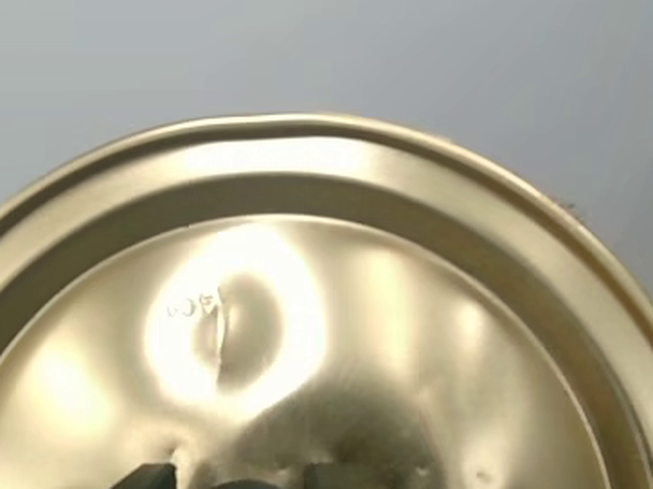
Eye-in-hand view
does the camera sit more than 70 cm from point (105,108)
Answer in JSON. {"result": false}
